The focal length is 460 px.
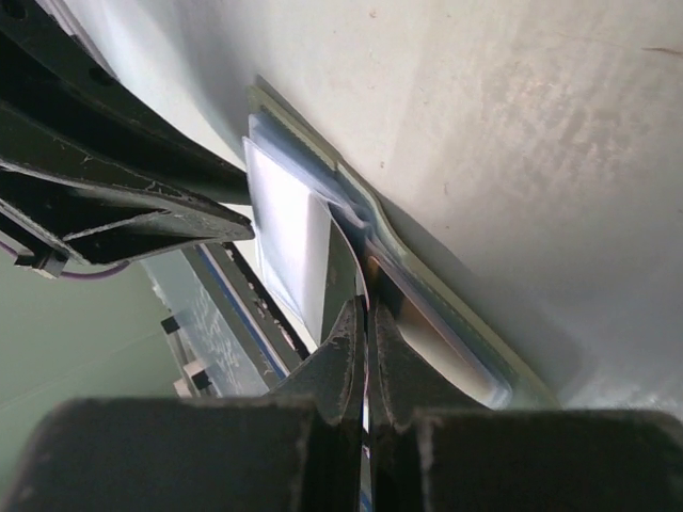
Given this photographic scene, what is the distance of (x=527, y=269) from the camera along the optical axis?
0.106m

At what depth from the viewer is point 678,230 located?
74mm

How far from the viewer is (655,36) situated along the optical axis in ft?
0.215

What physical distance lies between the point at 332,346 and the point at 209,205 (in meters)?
0.115

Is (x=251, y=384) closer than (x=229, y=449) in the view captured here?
No

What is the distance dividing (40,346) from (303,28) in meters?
1.587

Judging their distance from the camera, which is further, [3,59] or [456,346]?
[3,59]

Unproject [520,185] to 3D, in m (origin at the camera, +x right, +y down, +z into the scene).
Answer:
(0.039, -0.015, 0.098)

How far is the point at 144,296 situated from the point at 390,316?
5.151 ft

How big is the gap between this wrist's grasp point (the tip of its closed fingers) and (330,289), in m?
0.031

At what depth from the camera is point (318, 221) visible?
0.547ft

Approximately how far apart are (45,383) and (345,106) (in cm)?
173.4

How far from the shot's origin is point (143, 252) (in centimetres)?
22.1

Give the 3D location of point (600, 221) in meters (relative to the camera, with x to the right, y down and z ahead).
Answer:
(0.050, -0.007, 0.085)

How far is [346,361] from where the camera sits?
3.68 inches

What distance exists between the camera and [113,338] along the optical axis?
5.187ft

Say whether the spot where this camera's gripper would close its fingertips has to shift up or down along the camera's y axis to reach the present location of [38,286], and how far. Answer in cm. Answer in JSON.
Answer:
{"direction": "down", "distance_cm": 6.6}

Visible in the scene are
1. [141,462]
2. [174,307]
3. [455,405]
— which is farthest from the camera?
[174,307]

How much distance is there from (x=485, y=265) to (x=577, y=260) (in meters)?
0.027

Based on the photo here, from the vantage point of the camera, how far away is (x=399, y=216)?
14.0cm

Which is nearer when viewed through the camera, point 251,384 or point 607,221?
point 607,221

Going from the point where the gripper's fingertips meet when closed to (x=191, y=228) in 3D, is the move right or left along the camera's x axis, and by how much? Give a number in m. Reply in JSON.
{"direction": "left", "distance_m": 0.075}

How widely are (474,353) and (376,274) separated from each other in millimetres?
40

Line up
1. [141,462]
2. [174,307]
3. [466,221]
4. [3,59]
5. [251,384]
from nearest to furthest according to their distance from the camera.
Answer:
[141,462] < [466,221] < [3,59] < [251,384] < [174,307]

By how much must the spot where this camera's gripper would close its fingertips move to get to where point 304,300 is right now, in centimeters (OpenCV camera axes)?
(-2.4, 0.2, 5.2)

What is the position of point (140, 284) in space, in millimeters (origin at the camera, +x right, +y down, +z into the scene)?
(-640, 91, 1511)

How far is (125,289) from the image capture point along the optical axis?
4.867 ft
